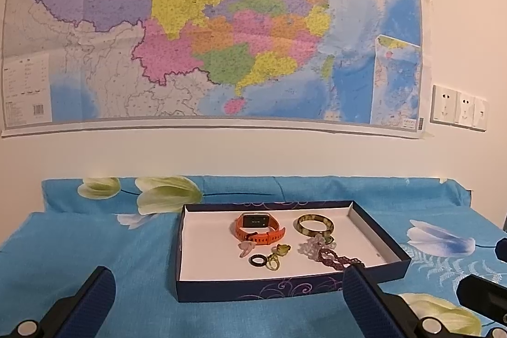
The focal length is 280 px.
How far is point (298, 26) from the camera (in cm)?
43.8
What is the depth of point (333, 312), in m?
0.27
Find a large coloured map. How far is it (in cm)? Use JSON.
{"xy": [165, 7], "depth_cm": 41.6}
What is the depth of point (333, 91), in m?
0.49
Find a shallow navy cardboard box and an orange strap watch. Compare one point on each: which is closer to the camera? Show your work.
Shallow navy cardboard box: pixel (234, 290), depth ~ 28.7 cm
Orange strap watch: pixel (249, 219), depth ~ 43.5 cm
Depths: 28.7 < 43.5
Closer to the camera: shallow navy cardboard box
